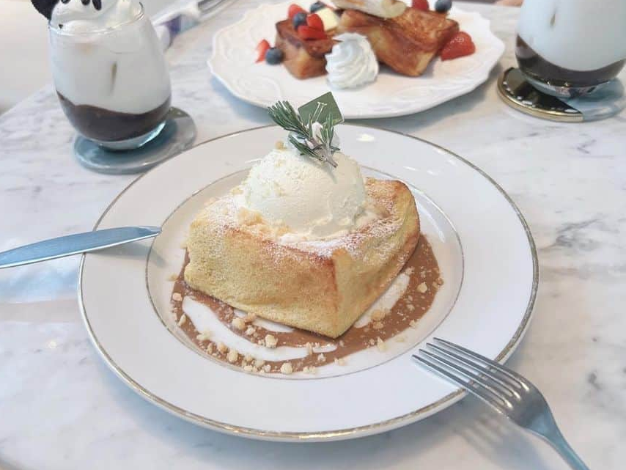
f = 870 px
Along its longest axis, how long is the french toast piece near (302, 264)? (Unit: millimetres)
135 millimetres.
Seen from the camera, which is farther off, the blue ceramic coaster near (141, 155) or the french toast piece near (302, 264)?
The blue ceramic coaster.
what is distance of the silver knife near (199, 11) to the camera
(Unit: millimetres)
865 millimetres.
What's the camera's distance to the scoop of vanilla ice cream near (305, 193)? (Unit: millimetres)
511 millimetres.
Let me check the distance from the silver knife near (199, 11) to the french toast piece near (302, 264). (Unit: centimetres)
44.3 centimetres.
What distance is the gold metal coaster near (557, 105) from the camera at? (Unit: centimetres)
66.6 centimetres.
